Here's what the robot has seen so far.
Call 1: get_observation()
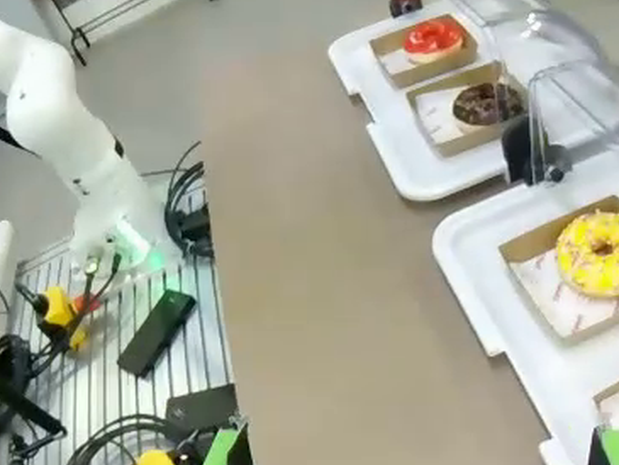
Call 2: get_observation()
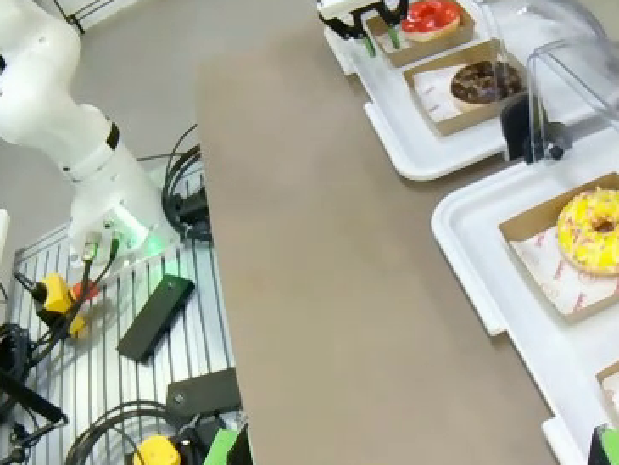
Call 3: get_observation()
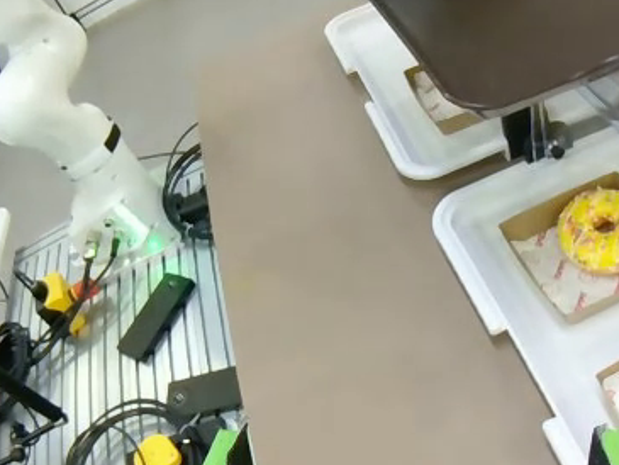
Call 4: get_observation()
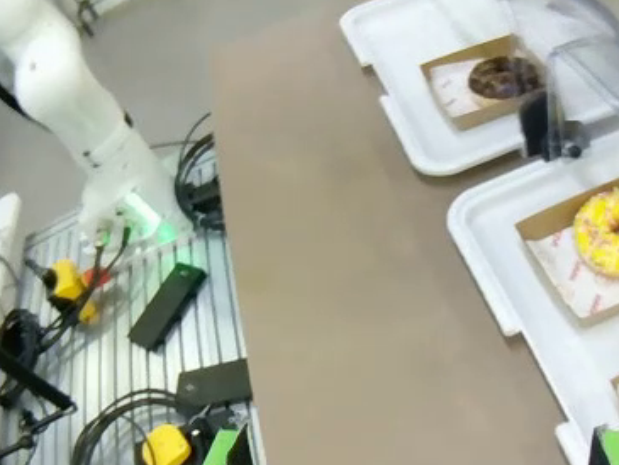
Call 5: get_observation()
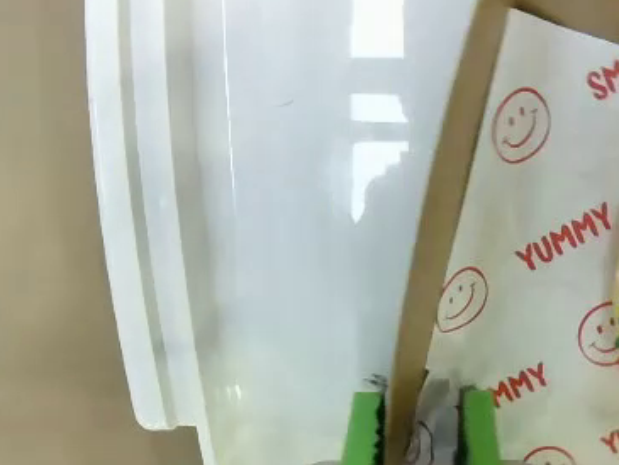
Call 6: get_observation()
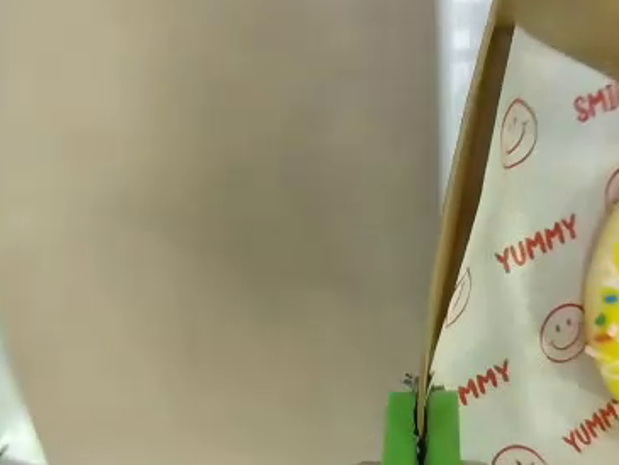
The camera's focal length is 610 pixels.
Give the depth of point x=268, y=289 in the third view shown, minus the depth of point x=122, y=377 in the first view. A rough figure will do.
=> -9 inches
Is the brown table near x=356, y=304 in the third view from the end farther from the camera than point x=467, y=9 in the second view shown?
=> no
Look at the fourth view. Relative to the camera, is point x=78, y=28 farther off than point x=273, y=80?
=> yes
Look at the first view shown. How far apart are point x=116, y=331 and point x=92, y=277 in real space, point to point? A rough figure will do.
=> 4 inches
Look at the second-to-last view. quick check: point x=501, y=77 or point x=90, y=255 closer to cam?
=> point x=501, y=77
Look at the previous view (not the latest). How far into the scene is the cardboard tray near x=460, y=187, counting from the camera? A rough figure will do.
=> 6 inches
